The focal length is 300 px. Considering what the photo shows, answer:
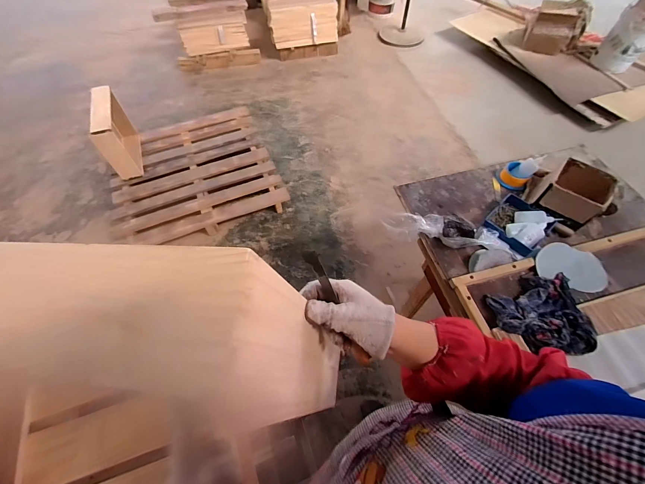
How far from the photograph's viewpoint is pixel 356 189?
1926 mm

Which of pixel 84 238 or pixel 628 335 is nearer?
pixel 628 335

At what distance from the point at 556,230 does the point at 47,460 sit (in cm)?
123.4

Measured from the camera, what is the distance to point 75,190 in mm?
1918

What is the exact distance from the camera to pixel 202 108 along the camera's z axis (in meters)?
2.346

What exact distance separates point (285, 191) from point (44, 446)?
1.487 metres

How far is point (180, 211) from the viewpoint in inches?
66.92

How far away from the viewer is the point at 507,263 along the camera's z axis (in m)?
0.756

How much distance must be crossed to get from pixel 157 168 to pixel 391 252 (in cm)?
154.4

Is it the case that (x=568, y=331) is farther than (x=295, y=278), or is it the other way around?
(x=295, y=278)

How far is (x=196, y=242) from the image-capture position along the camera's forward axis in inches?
65.32

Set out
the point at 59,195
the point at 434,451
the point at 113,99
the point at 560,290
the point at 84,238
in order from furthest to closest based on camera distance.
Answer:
the point at 59,195 → the point at 113,99 → the point at 84,238 → the point at 560,290 → the point at 434,451

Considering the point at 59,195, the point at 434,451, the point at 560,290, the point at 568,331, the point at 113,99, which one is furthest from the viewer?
the point at 59,195

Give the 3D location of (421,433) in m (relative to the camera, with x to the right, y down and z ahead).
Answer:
(0.105, 0.203, 0.313)

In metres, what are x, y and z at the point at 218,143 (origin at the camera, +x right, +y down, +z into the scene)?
(-0.689, -0.654, 1.953)

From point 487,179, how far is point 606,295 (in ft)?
1.404

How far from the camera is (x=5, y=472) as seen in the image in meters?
0.494

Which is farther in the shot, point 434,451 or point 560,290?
point 560,290

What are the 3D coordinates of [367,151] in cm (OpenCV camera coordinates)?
(30.7, -62.0, 203.5)

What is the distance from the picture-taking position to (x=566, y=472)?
19.8 cm

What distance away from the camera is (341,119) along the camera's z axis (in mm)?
2202

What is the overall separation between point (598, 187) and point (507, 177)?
211 mm

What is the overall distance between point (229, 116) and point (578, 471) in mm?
2262
